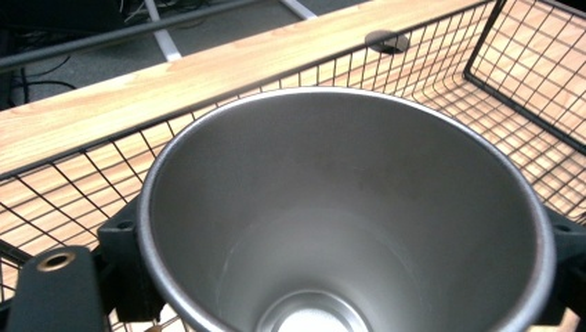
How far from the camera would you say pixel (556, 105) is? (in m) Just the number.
0.263
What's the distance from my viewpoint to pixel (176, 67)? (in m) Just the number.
0.297
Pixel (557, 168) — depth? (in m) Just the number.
0.222
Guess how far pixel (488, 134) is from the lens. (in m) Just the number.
0.242
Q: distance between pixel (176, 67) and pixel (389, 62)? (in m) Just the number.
0.214
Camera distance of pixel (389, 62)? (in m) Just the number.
0.304
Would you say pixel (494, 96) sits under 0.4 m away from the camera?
yep
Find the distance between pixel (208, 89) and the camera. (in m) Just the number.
0.276
